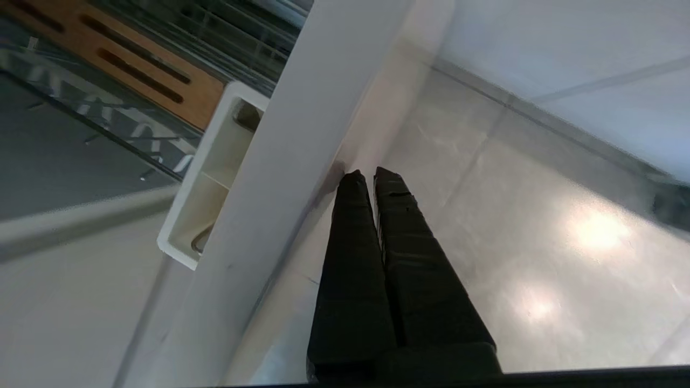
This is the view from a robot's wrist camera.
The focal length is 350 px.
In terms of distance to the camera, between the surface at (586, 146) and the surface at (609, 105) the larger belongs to the surface at (586, 146).
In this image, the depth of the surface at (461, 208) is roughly eighty centimetres.
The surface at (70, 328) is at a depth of thirty-three centimetres.
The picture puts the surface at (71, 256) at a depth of thirty-one centimetres.
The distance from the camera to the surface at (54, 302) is thirty-one centimetres.
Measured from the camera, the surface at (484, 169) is seventy-eight centimetres away.
